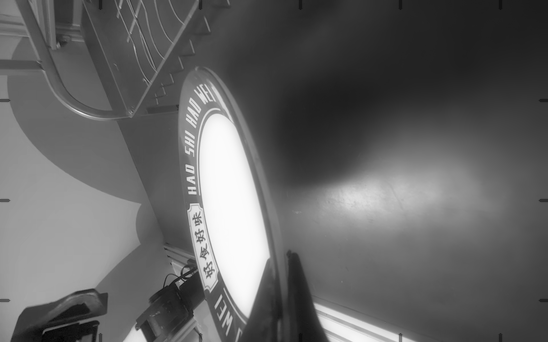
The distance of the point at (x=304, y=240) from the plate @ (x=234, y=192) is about 14.1 centimetres.
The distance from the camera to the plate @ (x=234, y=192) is 15.7 centimetres.
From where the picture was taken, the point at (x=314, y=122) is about 19.6 centimetres away.
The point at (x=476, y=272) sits 14.9 centimetres from the camera.
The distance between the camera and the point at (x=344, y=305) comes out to 24.3 centimetres.
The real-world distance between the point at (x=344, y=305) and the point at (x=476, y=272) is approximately 14.8 centimetres.
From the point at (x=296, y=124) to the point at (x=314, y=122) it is 2.1 centimetres.
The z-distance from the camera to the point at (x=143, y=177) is 63.6 centimetres.
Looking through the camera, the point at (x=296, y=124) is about 21.0 centimetres away.
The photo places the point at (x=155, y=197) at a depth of 61.9 centimetres.
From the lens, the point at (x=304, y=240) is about 25.2 centimetres away.
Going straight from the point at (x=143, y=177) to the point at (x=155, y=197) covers 8.1 centimetres.
